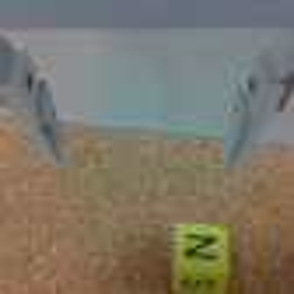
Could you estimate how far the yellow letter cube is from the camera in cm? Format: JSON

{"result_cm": 23.7}

